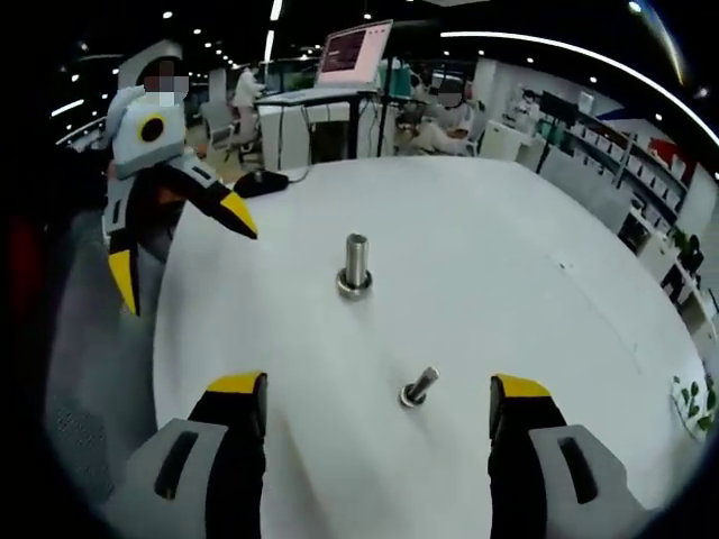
### Need the farther of the small bolt near (419, 386) and the large bolt near (355, 266) from the camera.
the large bolt

### Looking at this photo, what's the depth of the surface at (353, 236)?
20.6 cm

### Is the surface at (190, 375) more remote from the camera than the surface at (500, 321)? Reply YES or NO.
NO

### What distance is the surface at (310, 367) from the camera at?
18.6 cm

### Could you check which is nearer to the camera, the surface at (438, 418) or the surface at (531, 107)?
the surface at (438, 418)

### What distance is the surface at (518, 302) from the camera at?
25.3 cm

### Distance between the small bolt near (419, 386) and the large bolt near (355, 266) please
11.8 cm

